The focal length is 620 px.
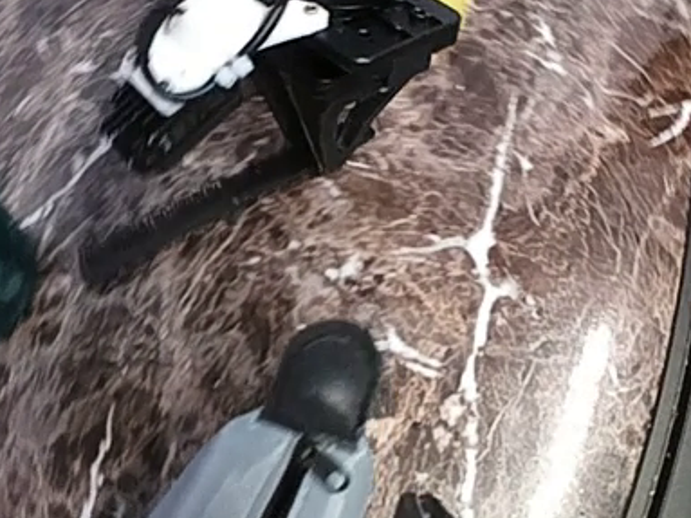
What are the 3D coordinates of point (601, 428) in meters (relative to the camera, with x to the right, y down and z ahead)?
(0.123, 0.082, 0.273)

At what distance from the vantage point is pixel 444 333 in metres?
0.29

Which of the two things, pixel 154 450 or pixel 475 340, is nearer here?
pixel 154 450

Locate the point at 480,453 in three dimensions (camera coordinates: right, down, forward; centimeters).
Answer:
(6.3, 8.8, 27.0)

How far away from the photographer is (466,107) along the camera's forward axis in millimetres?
344

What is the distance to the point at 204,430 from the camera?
27.3 centimetres

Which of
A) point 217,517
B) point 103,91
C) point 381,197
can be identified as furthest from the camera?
point 103,91

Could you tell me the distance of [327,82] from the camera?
0.782 feet

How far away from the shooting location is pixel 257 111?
1.125 ft

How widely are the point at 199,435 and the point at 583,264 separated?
0.21 m

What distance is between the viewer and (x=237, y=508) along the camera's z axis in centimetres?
17.3

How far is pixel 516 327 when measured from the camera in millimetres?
293

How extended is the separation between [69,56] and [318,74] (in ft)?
0.71

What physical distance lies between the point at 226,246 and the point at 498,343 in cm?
14.3

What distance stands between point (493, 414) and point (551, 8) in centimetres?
26.6

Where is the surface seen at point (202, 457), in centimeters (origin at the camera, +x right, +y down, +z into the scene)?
(-4.2, 6.2, 18.2)

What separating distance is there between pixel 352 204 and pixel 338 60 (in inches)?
4.25

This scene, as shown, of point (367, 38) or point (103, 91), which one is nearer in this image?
point (367, 38)

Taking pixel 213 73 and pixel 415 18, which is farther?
pixel 415 18

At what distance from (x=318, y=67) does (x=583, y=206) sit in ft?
0.55

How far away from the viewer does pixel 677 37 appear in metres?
0.37

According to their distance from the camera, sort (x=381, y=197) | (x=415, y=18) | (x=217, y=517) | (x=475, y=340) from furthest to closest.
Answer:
(x=381, y=197) > (x=475, y=340) > (x=415, y=18) > (x=217, y=517)

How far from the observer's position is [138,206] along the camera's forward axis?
318 mm
